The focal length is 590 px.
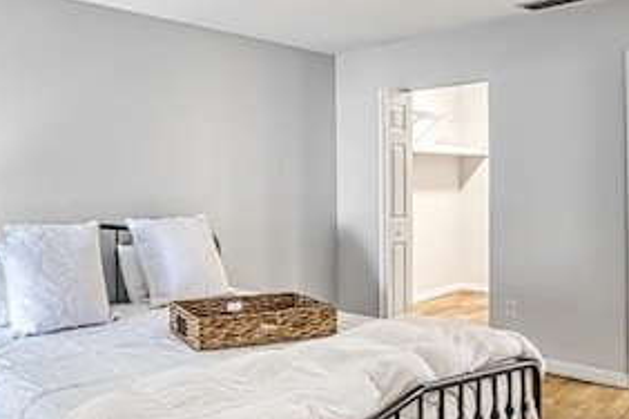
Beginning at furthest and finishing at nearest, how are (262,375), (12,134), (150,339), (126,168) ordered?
(126,168) > (12,134) > (150,339) > (262,375)

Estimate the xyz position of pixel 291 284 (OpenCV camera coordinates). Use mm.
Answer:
(-260, 647, 5255)

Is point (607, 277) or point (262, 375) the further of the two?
point (607, 277)

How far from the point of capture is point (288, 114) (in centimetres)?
524

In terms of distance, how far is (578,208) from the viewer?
457 cm

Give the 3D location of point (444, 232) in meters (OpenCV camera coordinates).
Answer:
(1.49, 0.27, 7.81)

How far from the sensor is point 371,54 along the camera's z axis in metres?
5.50

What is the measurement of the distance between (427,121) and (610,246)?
3.01m

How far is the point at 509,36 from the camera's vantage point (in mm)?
4758

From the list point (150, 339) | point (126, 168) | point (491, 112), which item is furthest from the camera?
point (491, 112)

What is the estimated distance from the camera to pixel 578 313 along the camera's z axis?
4618 millimetres

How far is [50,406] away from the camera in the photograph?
1.94m

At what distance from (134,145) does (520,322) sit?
3.15 metres

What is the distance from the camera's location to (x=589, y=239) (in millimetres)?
4540

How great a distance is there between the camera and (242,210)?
190 inches

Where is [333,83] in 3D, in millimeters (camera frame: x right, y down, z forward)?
(120, -1214, 5730)

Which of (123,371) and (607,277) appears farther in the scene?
(607,277)

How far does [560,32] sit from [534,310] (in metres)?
2.01

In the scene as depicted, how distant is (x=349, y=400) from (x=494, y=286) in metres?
3.27

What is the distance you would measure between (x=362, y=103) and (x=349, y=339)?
342cm

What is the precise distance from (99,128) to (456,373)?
2.61 metres

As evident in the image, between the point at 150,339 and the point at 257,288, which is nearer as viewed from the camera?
the point at 150,339

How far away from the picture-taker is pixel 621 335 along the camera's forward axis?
176 inches
